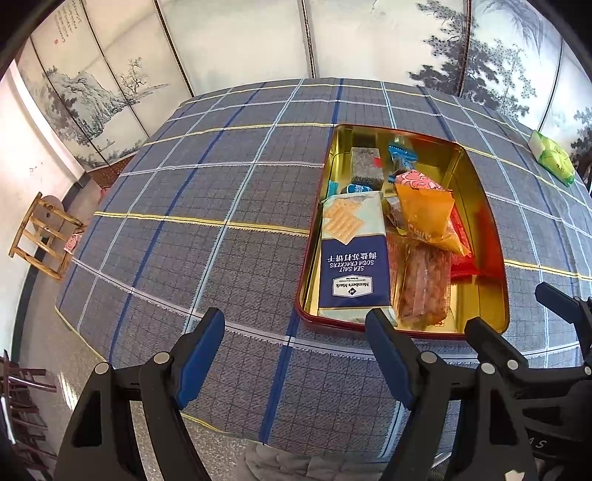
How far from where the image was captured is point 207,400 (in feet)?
0.534

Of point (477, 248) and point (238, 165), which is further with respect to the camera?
point (238, 165)

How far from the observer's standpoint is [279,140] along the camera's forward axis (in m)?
0.328

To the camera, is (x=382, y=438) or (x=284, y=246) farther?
(x=284, y=246)

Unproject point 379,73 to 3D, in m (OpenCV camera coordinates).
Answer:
(0.270, -0.569, 0.527)

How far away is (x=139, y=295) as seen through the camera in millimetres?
227

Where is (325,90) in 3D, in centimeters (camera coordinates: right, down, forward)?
(7.0, -36.4, 41.9)

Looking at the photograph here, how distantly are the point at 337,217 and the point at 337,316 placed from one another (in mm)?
87

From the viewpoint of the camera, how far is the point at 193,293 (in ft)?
0.722

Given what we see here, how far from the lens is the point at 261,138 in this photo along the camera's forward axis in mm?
341

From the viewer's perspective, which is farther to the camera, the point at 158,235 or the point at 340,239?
the point at 158,235

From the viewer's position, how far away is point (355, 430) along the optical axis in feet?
0.451

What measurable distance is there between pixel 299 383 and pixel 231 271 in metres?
0.126

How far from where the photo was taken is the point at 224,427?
0.490 ft

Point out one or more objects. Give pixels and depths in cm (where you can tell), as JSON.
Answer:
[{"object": "orange packet", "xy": [426, 215], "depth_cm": 16.1}, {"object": "blue soda cracker pack", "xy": [352, 252], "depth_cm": 17.7}, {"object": "green packet", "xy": [553, 159]}, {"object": "gold-lined tin tray", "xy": [478, 207], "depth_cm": 18.6}, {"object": "wooden stool", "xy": [44, 232]}]

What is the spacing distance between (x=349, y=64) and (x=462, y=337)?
0.777 metres

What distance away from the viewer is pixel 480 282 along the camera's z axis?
0.173 meters

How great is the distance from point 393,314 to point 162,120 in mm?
1245
